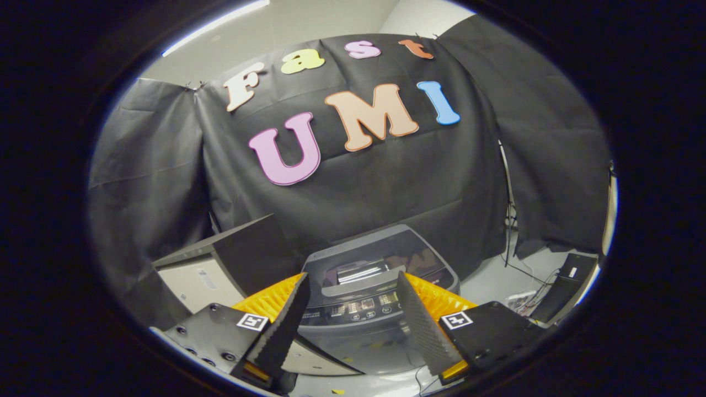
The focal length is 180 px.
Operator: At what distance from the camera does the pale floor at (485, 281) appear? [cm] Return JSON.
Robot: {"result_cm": 80.9}
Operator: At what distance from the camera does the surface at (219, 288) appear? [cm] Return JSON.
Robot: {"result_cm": 25.0}
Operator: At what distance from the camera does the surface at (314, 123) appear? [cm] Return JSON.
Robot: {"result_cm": 65.4}
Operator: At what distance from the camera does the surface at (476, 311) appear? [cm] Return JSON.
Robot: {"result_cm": 6.3}
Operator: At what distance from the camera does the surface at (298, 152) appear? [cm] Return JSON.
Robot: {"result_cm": 68.4}
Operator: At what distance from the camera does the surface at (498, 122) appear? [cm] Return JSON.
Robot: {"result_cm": 64.9}
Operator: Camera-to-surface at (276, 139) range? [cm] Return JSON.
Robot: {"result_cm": 66.9}
